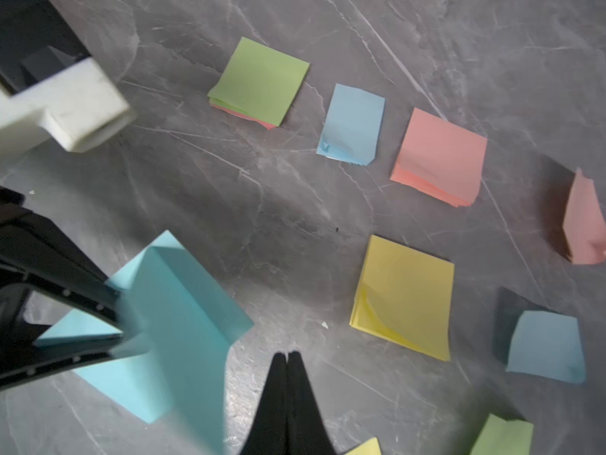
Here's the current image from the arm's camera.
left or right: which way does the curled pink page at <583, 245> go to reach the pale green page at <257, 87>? left
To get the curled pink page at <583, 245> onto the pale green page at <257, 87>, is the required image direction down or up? up
